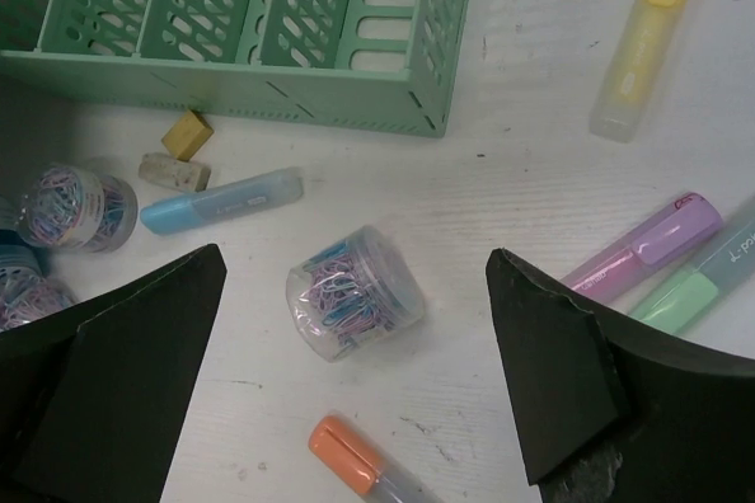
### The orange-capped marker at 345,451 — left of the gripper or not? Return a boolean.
True

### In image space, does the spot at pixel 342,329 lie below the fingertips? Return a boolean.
True

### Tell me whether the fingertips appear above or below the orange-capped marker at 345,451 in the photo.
Above

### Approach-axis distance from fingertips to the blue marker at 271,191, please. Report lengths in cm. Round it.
13cm

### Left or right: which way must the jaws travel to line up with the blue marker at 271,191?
Left

